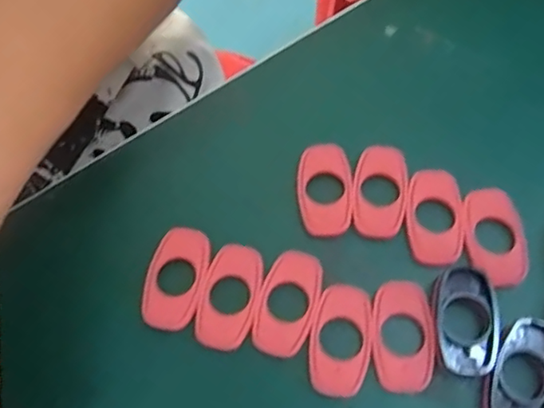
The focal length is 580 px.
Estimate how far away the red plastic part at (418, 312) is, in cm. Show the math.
Edge pixels: (403, 281), (403, 393)
Actual size ≈ 3.4 cm
Size in pixels = 393 − 281 = 112 px
Depth = focal length × actual size / size in pixels = 580 × 3.4 / 112 = 17.6 cm
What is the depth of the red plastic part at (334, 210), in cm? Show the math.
Edge pixels: (323, 144), (323, 238)
Actual size ≈ 3.2 cm
Size in pixels = 238 − 144 = 94 px
Depth = focal length × actual size / size in pixels = 580 × 3.2 / 94 = 19.7 cm
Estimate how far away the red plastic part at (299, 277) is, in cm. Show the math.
Edge pixels: (304, 253), (270, 355)
Actual size ≈ 3.4 cm
Size in pixels = √((304 − 270)² + (355 − 253)²) = 108 px
Depth = focal length × actual size / size in pixels = 580 × 3.4 / 108 = 18.3 cm
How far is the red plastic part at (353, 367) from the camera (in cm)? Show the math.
Edge pixels: (339, 284), (339, 398)
Actual size ≈ 3.5 cm
Size in pixels = 398 − 284 = 114 px
Depth = focal length × actual size / size in pixels = 580 × 3.5 / 114 = 17.8 cm
